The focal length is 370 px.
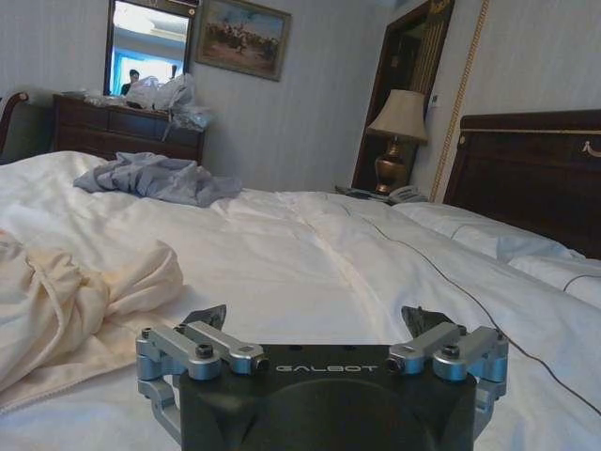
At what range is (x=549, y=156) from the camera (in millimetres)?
1576

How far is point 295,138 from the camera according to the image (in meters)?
3.771

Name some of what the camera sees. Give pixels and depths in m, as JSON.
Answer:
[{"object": "clothes", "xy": [75, 290], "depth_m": 0.455}]

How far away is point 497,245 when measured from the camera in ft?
4.323

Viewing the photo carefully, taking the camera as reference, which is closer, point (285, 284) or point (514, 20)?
point (285, 284)

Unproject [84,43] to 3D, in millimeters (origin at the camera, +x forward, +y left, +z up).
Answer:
(3203, 1853, 1623)

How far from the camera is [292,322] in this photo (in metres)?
0.572

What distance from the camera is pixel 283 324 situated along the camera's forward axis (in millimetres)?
562

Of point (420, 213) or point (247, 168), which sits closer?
point (420, 213)

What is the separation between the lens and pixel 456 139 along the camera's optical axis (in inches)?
90.57

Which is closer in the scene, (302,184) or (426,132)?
(426,132)

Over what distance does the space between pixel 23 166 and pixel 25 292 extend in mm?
1137

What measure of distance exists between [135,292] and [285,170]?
3403 mm

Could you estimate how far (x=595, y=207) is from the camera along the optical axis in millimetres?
1366

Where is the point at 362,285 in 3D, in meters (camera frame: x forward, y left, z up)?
(0.705, -0.127, -0.108)

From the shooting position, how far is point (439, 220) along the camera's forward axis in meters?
1.645

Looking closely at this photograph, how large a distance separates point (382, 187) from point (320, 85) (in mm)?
1573

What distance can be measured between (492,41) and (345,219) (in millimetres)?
1725
